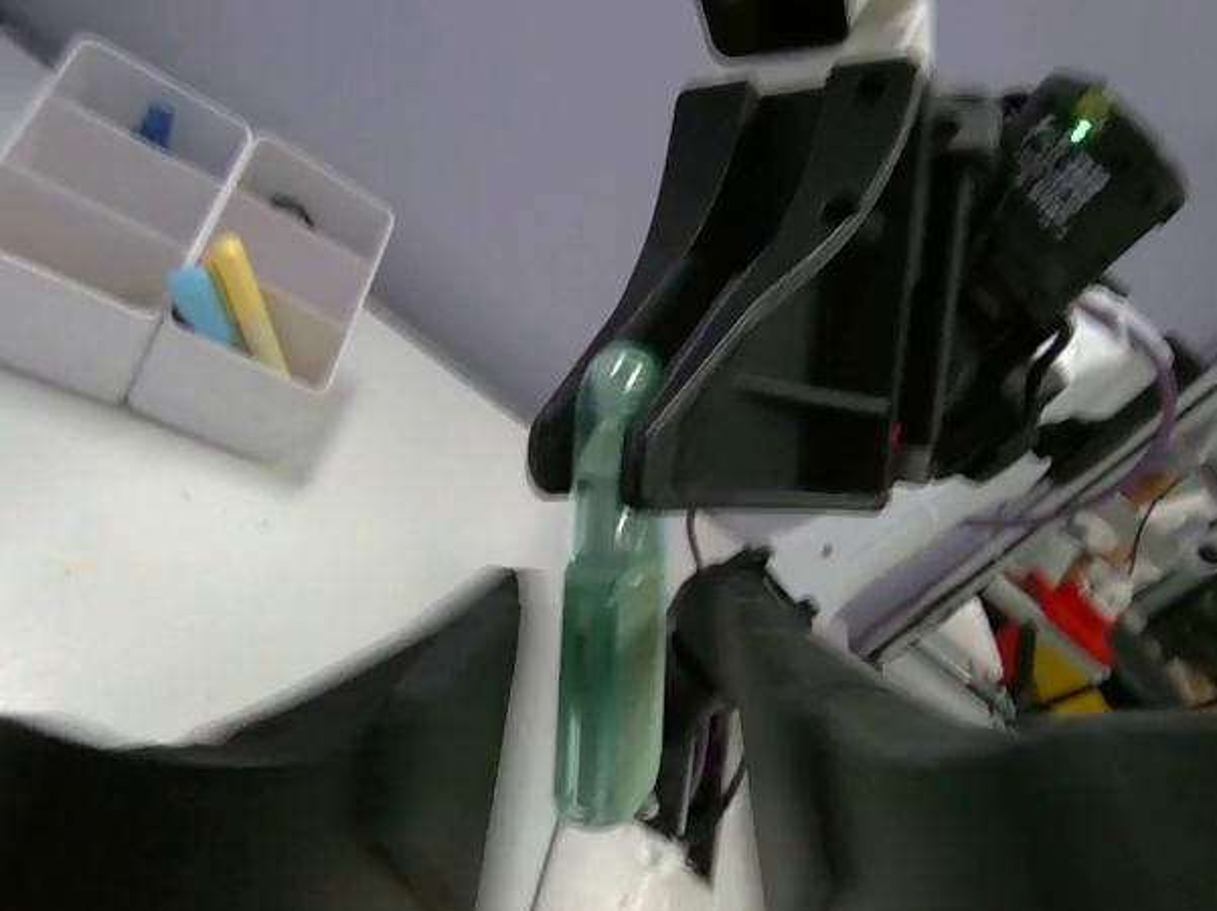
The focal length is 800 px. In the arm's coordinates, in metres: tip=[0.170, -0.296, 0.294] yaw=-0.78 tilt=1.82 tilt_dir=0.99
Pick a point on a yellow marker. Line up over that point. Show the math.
Yellow marker: at (227, 258)
Where the gripper would land: (622, 583)
Gap right in the picture ≈ -0.167 m
Gap up in the picture ≈ 0.313 m
Picture right, in the arm's axes = (cos(yaw), sin(yaw)) = (cos(-0.78), sin(-0.78)) = (0.711, -0.703)
Picture up, in the arm's axes = (-sin(yaw), cos(yaw)) = (0.703, 0.711)
Move = gap right · picture right + gap up · picture up = -0.167 · (0.711, -0.703) + 0.313 · (0.703, 0.711) = (0.101, 0.340) m
New position = tip + move = (0.170, -0.296) + (0.101, 0.340) = (0.271, 0.044) m
Length of the move = √(0.101² + 0.340²) = 0.355 m
Lined up to begin with (within 0.02 m)? 0.355 ≥ 0.02, so no
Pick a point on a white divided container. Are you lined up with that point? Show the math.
White divided container: at (106, 211)
Where the gripper would land: (622, 583)
Gap right in the picture ≈ -0.234 m
Gap up in the picture ≈ 0.330 m
Picture right, in the arm's axes = (cos(yaw), sin(yaw)) = (cos(-0.78), sin(-0.78)) = (0.711, -0.703)
Picture up, in the arm's axes = (-sin(yaw), cos(yaw)) = (0.703, 0.711)
Move = gap right · picture right + gap up · picture up = -0.234 · (0.711, -0.703) + 0.330 · (0.703, 0.711) = (0.066, 0.399) m
New position = tip + move = (0.170, -0.296) + (0.066, 0.399) = (0.236, 0.103) m
Length of the move = √(0.066² + 0.399²) = 0.404 m
Lined up (within 0.02 m)? 0.404 ≥ 0.02, so no
